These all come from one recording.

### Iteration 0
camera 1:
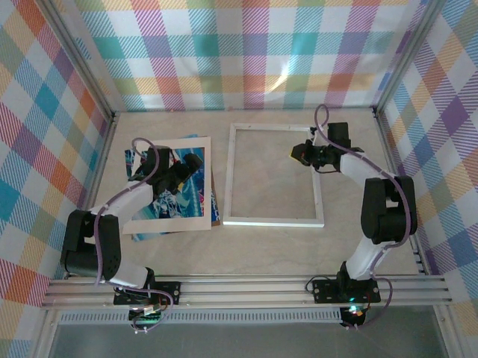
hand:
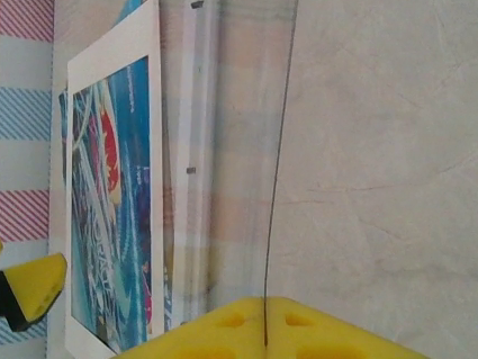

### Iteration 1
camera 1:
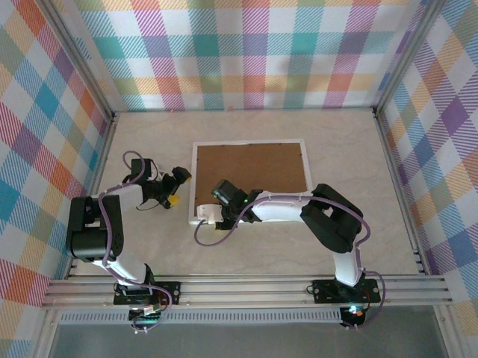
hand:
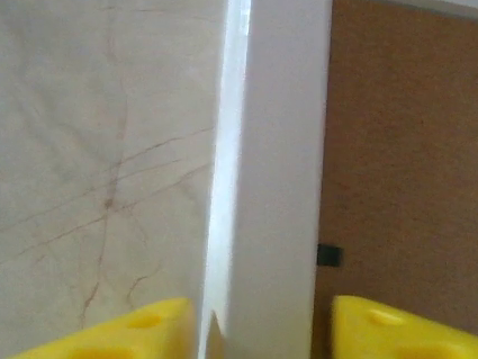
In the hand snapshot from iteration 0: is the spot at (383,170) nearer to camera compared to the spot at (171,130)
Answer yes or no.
yes
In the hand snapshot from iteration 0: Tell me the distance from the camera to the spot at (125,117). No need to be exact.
47 cm from the camera.
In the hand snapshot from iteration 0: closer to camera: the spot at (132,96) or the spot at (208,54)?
The nearer one is the spot at (208,54).
